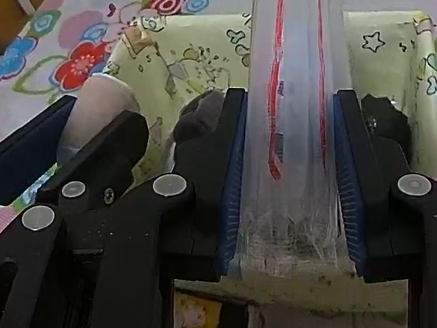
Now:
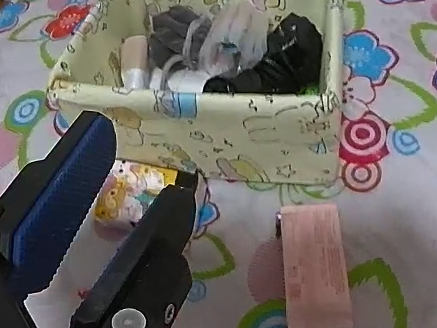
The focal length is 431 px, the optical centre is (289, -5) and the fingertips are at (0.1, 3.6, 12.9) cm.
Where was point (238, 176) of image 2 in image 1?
[300, 304]
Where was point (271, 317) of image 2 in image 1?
out of view
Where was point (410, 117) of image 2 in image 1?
out of view
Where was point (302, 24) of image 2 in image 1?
[384, 111]
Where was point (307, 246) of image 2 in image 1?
out of view
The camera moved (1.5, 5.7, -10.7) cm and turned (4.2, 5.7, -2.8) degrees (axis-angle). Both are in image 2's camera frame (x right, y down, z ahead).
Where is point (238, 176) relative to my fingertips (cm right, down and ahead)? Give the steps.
Match in image 1: (300, 304)
Lens distortion: too large to triangulate
Depth ≈ 28.6 cm
Right of the camera ≈ -3.6 cm
Down from the camera ≈ 12.9 cm
From the fingertips = (right, down, depth) - fingertips = (-3.6, 12.9, 28.6) - (0.1, 3.6, 12.9) = (-3.7, 9.3, 15.7) cm
Between the fingers? no
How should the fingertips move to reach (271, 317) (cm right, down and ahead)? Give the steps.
Match in image 1: out of view, so can't triangulate
Depth ≈ 21.0 cm
Right of the camera ≈ -1.1 cm
Down from the camera ≈ 19.7 cm
From the fingertips = (right, down, depth) - fingertips = (-1.1, 19.7, 21.0) - (0.1, 3.6, 12.9) = (-1.2, 16.1, 8.1) cm
Between the fingers? no
